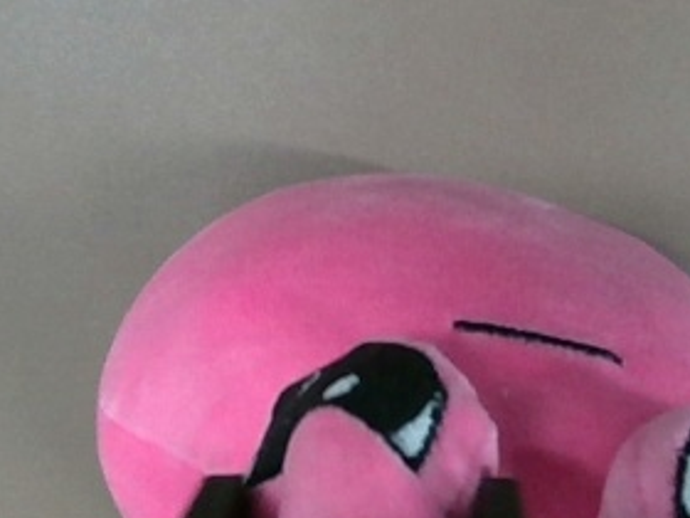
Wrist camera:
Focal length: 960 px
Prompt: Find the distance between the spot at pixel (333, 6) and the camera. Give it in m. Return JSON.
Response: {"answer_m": 0.308}

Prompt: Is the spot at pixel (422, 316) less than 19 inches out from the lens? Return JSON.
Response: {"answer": true}

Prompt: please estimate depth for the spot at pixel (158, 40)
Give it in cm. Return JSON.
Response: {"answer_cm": 31.1}

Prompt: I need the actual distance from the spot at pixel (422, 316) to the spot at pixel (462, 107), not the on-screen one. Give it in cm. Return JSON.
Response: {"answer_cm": 12.4}

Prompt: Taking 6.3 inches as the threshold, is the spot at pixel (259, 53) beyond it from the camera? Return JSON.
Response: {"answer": true}

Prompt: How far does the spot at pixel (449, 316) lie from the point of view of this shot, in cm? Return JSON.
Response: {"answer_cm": 20.5}

